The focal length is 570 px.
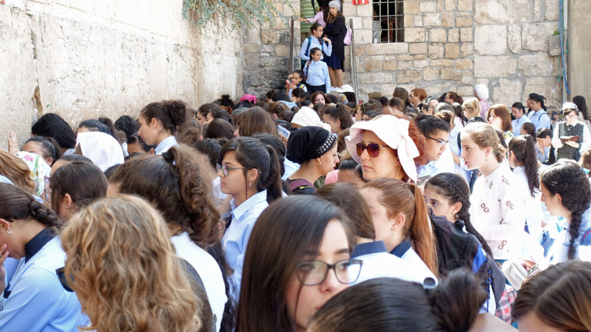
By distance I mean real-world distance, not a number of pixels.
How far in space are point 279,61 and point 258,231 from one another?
1201 cm

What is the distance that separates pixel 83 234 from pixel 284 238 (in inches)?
21.5

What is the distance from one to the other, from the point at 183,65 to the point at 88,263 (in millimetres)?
7440

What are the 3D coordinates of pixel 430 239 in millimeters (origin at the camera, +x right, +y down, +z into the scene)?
(589, 321, 2484)

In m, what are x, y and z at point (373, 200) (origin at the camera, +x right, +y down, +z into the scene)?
(0.33, 0.15, 2.44)

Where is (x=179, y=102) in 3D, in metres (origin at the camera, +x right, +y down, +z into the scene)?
(-0.95, -0.52, 4.66)

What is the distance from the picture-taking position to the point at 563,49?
1310 centimetres

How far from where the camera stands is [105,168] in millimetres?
4164

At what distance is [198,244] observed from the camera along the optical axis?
83.0 inches

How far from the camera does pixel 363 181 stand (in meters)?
3.36

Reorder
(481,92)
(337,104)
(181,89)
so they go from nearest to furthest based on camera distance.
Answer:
(337,104) < (181,89) < (481,92)

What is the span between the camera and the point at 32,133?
4.71 metres

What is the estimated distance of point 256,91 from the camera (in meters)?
13.2

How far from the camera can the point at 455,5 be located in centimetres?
1322

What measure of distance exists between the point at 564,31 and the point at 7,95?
1236 centimetres

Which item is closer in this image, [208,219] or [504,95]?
[208,219]

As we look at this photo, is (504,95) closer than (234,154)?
No

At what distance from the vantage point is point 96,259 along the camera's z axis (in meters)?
1.51

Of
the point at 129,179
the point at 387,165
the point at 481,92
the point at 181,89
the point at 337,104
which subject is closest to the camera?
the point at 129,179

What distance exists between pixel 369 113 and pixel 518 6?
8.45 meters

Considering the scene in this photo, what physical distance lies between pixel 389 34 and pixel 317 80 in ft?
10.8

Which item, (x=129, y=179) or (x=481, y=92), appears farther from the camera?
(x=481, y=92)

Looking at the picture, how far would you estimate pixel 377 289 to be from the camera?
1104 mm
